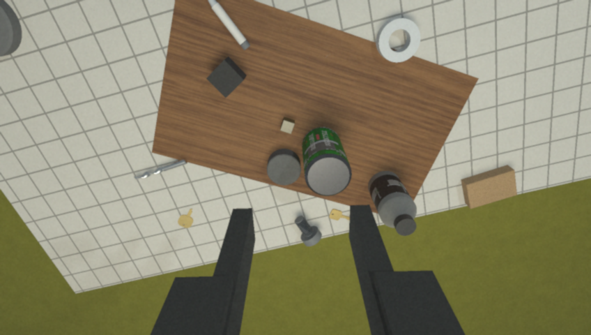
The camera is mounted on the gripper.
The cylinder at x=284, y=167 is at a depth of 0.574 m.
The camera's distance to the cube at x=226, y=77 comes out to 0.499 m.
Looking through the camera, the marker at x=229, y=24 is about 0.494 m away.
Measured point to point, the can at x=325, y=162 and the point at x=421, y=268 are 1.322 m apart.
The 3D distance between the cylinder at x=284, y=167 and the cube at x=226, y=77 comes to 0.171 m.
